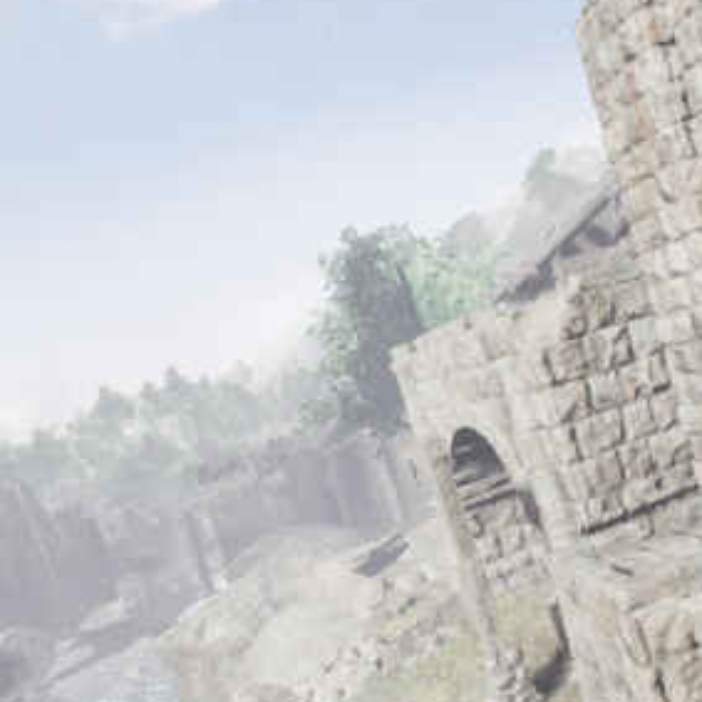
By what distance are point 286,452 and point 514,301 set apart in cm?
3180

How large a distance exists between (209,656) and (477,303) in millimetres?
17303

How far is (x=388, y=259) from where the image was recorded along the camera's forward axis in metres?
36.2

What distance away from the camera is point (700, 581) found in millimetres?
6334

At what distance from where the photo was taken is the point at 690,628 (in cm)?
624

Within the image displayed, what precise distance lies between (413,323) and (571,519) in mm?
24402

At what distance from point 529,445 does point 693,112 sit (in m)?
6.22

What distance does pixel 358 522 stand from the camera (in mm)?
51413

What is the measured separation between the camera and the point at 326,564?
99.2 ft

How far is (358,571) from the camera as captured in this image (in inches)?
1128

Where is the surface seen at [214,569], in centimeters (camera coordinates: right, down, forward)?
(-1161, 1937, 7103)

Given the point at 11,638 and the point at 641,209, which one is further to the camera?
the point at 11,638

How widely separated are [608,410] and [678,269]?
174 inches

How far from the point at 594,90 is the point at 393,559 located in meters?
24.7

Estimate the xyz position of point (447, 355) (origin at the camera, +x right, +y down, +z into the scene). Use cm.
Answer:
(196, 14, 1581)

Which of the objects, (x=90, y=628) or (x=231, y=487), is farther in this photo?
(x=231, y=487)

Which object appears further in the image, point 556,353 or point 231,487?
point 231,487

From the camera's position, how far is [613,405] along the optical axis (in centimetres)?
1229

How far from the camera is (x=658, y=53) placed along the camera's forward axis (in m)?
7.92

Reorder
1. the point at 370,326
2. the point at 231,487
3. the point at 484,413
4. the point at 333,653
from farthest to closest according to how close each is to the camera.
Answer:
the point at 231,487
the point at 370,326
the point at 333,653
the point at 484,413

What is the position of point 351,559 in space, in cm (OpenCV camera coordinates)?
(4, 786, 2954)

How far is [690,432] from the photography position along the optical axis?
345 inches

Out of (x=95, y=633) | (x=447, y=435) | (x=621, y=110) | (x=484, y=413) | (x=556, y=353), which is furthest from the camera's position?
(x=95, y=633)
